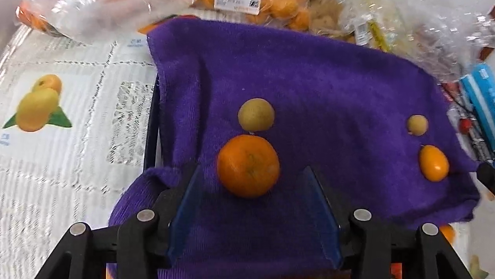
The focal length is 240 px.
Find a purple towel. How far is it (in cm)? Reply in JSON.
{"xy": [317, 90], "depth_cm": 23.8}
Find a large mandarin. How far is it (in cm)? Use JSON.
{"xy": [248, 166], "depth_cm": 14.7}
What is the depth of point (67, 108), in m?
0.17
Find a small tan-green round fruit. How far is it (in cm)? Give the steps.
Pixel: (256, 114)
Edge pixels: (237, 115), (274, 115)
Apparent span = 274 - 237 = 37 px
Real span: about 2.9 cm
Distance from the camera = focal length * real span / apparent span = 240 * 2.9 / 37 = 18.8 cm
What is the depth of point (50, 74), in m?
0.18
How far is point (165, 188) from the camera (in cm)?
13.8
